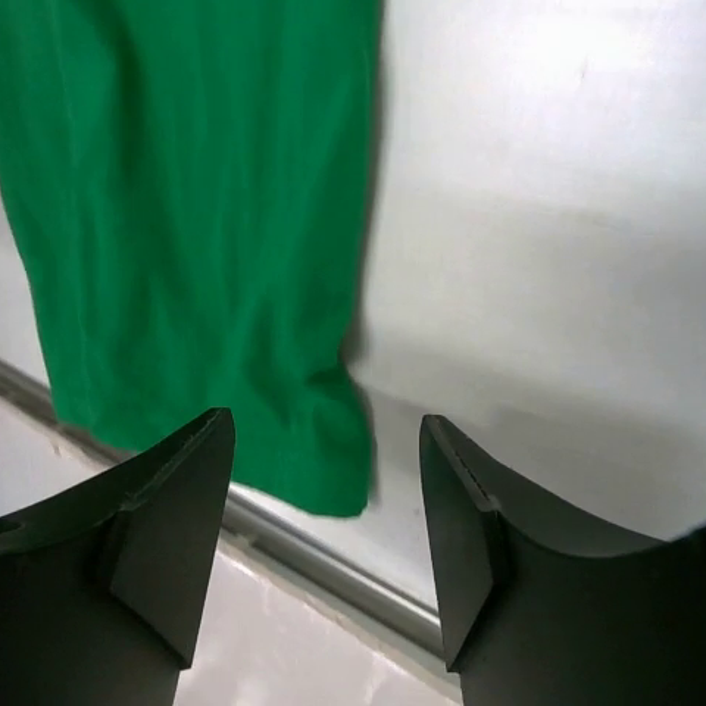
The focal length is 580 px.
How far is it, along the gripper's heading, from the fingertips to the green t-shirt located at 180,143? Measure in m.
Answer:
~0.104 m
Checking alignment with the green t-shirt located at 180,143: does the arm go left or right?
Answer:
Left
